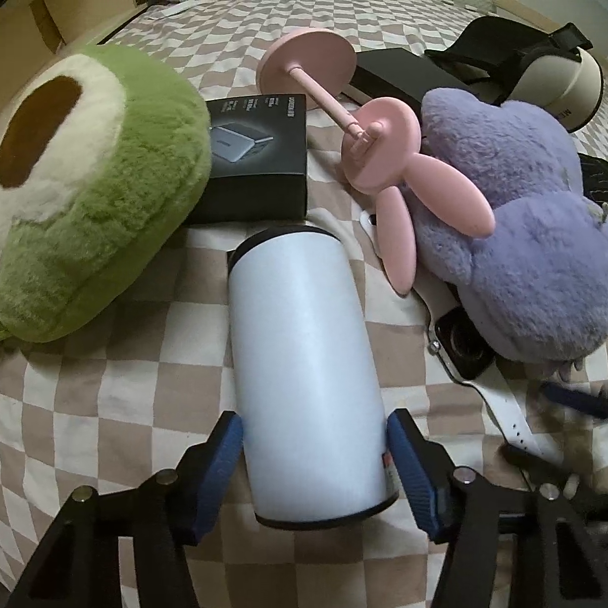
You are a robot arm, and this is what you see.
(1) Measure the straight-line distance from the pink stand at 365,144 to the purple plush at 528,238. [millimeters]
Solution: Approximately 116mm.
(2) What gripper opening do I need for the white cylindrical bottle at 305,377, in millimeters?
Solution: 62mm, roughly.
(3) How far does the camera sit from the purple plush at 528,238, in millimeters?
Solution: The purple plush at 528,238 sits about 110mm away.
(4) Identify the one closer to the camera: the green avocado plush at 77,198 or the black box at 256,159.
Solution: the green avocado plush
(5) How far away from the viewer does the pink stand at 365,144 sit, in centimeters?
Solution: About 16.4cm from the camera.
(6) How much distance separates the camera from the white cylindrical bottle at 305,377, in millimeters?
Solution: Its depth is about 114mm.
